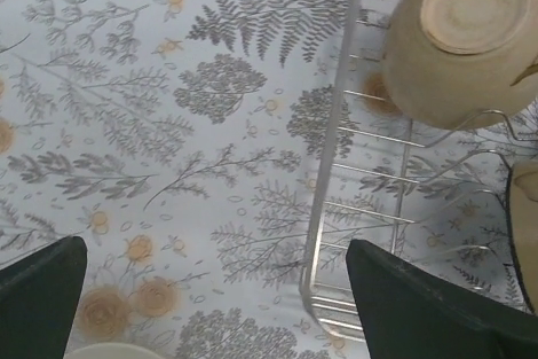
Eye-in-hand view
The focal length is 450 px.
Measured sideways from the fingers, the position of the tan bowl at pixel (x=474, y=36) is 15 centimeters to the right.
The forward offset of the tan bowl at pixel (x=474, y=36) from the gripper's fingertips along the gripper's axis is 16 centimeters.
